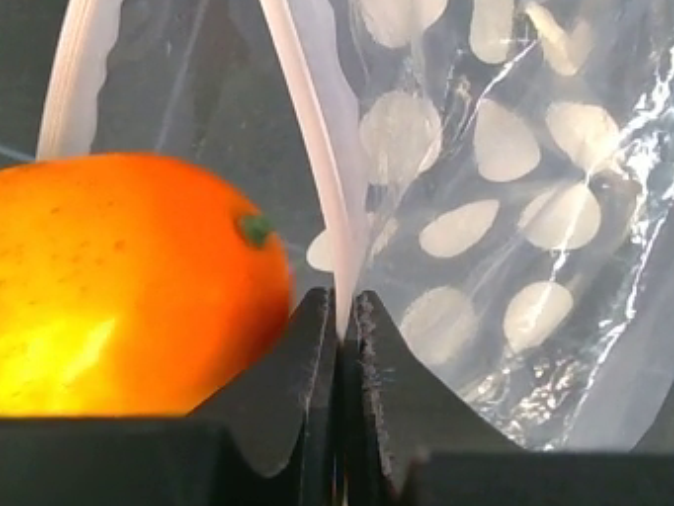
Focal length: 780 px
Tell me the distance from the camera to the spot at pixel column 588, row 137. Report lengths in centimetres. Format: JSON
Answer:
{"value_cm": 32.1}
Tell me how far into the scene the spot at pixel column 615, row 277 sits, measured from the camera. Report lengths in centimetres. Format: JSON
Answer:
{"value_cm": 33.0}
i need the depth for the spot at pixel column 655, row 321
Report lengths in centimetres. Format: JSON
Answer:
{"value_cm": 33.4}
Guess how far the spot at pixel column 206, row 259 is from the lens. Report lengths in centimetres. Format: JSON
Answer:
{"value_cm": 12.7}
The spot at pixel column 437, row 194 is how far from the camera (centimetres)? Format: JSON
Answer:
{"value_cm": 32.5}
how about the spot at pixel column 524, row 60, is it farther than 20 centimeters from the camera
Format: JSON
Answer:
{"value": true}
